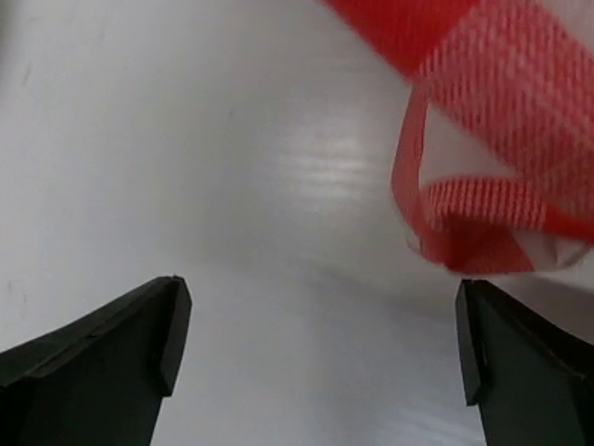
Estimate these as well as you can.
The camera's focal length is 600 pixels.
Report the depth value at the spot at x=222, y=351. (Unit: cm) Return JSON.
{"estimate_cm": 22.7}
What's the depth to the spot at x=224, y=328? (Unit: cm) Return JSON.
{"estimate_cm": 22.6}
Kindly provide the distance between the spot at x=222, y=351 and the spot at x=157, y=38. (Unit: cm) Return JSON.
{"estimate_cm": 12.5}
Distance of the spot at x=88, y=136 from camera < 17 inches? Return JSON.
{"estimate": true}
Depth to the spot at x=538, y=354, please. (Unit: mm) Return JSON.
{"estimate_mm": 94}
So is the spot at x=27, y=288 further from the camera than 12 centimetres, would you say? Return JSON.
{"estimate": true}
